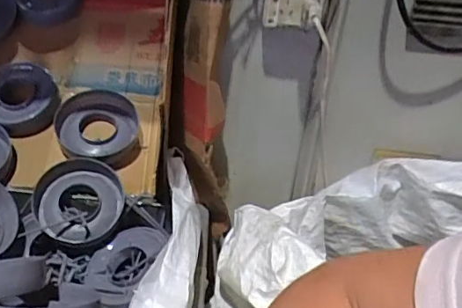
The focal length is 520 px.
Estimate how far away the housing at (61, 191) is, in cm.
90.9
